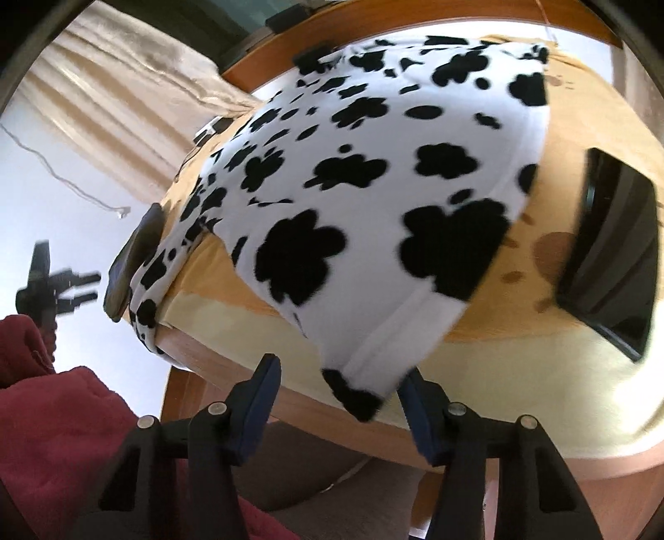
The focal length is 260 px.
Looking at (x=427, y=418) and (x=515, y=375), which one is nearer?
(x=427, y=418)

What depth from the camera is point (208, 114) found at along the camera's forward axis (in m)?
0.60

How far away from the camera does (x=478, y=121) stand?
0.521ft

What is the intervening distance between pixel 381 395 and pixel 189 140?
1.08m

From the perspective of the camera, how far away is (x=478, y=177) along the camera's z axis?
0.14 meters

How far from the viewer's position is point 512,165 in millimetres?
130

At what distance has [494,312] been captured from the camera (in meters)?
0.12

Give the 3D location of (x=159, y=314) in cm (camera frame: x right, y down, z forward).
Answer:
(-24.0, 3.7, 28.9)

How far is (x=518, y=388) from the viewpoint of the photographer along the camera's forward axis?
0.314 feet

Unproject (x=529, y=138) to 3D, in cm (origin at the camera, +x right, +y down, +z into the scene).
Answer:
(15.2, -11.6, 12.9)

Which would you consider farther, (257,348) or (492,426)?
(257,348)

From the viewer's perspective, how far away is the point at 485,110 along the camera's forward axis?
159 mm

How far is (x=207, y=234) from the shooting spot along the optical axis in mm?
303

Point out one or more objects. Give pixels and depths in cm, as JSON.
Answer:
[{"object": "counter", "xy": [526, 388], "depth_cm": 9.3}]

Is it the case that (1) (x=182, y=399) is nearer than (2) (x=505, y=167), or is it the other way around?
(2) (x=505, y=167)

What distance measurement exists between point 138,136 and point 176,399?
139.8cm

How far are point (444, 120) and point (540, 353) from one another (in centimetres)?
20.3
